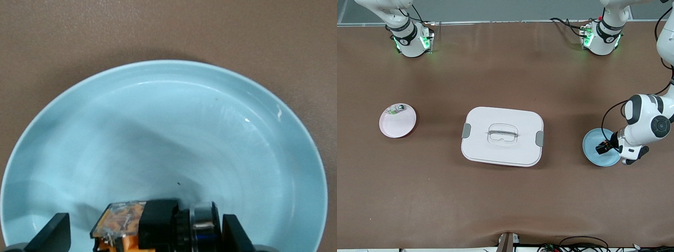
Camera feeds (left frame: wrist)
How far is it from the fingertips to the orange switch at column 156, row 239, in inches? Around 1.4 inches.
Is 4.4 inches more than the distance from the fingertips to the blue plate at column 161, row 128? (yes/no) Yes.
